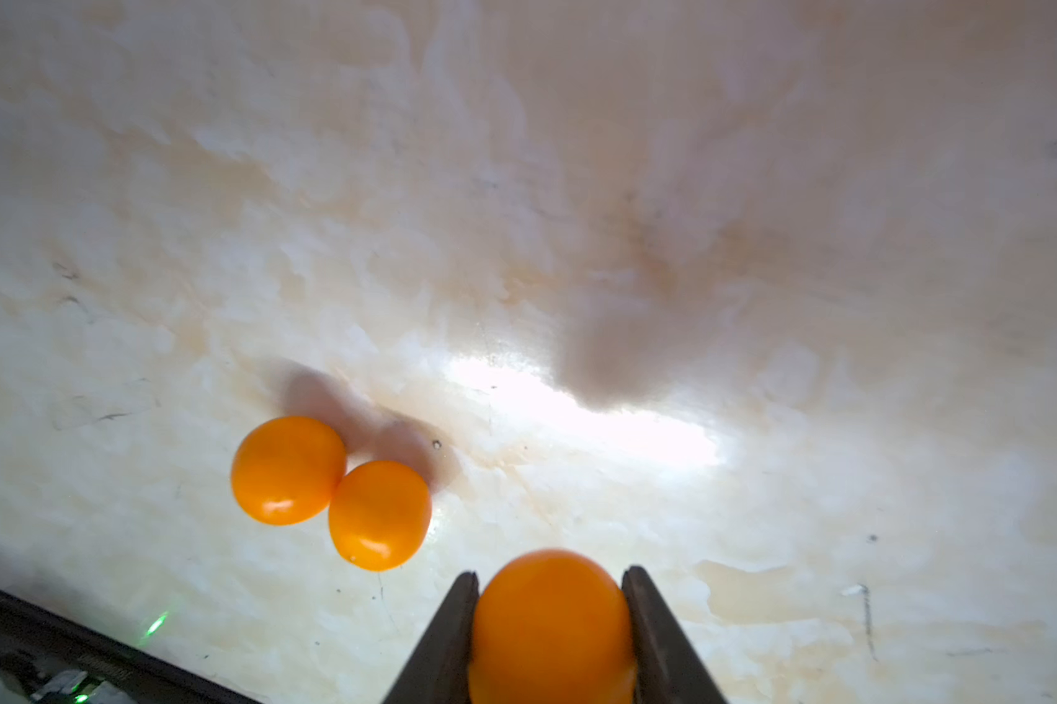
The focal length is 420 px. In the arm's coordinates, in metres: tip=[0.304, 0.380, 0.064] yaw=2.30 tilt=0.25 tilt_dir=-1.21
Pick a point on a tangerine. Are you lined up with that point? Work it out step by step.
Tangerine: pixel (553, 644)
Where the gripper would land: (548, 593)
Error right in the image ≈ 0.006 m
Error up in the image ≈ 0.012 m (measured in the arm's xy plane; from this camera angle, the point appears below the landing spot)
Image right, in the arm's axes = (cos(yaw), sin(yaw)) = (cos(2.30), sin(2.30)) = (-0.666, 0.746)
Image up, in the arm's axes = (-sin(yaw), cos(yaw)) = (-0.746, -0.666)
Move = error right * image right + error up * image up = 0.006 * (-0.666, 0.746) + 0.012 * (-0.746, -0.666) = (-0.013, -0.004) m
Target = tip + move = (0.304, 0.380) + (-0.013, -0.004) = (0.291, 0.376) m
Length of the move = sqrt((-0.013)^2 + (-0.004)^2) = 0.014 m
Lined up (within 0.02 m)? 0.014 < 0.02, so yes
